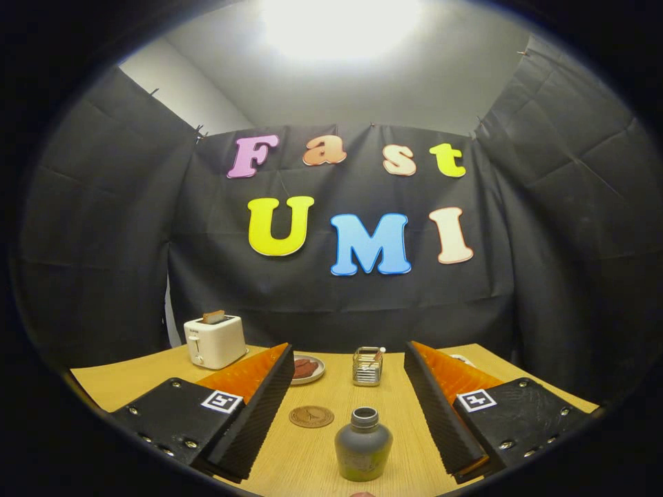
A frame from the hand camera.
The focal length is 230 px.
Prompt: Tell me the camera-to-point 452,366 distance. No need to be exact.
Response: ~95 mm

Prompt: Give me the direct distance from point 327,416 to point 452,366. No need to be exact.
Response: ~384 mm

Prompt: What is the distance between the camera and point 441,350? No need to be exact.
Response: ~644 mm

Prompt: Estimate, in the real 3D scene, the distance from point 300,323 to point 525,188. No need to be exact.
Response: ~1103 mm

